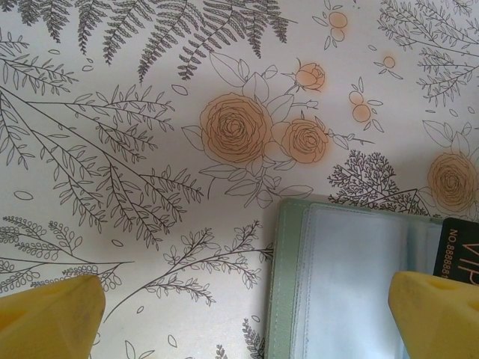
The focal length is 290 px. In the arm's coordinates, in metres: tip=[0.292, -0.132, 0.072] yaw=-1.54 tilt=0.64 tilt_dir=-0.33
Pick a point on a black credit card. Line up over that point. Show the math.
Black credit card: at (458, 250)
Spot straight below the gripper: (218, 262)
Offset right in the image ≈ 0.133 m
Offset up in the image ≈ 0.003 m
Image right, in the arm's axes = (cos(yaw), sin(yaw)) = (cos(-1.54), sin(-1.54)) = (0.031, -1.000)
Image up, in the arm's axes = (-sin(yaw), cos(yaw)) = (1.000, 0.031)
Move = offset right × image right + offset up × image up = 0.133 × (0.031, -1.000) + 0.003 × (1.000, 0.031) = (0.007, -0.133) m
Target = tip + move = (0.292, -0.132) + (0.007, -0.133) = (0.299, -0.265) m
Distance to move = √(0.007² + (-0.133)²) = 0.133 m
Lined up before moving (within 0.02 m)? 0.133 ≥ 0.02, so no
